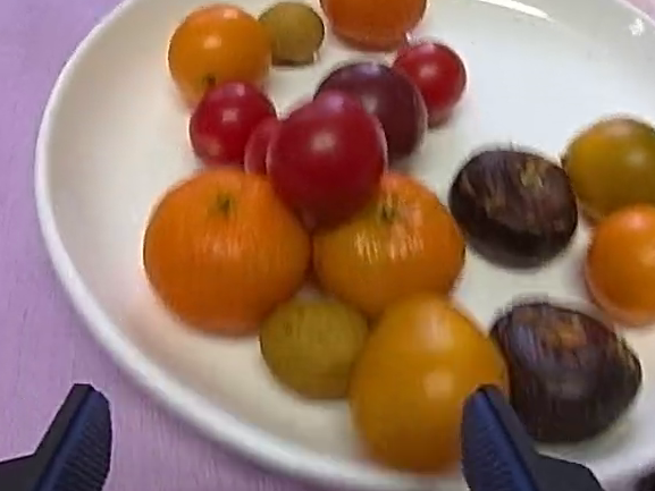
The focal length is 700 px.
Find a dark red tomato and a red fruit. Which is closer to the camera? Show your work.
Dark red tomato: at (227, 111), depth ~ 21.9 cm
Red fruit: at (328, 152), depth ~ 17.3 cm
Depths: 17.3 < 21.9
Answer: red fruit
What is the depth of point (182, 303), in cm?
18.0
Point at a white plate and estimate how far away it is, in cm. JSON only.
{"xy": [555, 50], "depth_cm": 28.2}
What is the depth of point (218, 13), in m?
0.239
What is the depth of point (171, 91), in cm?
25.5
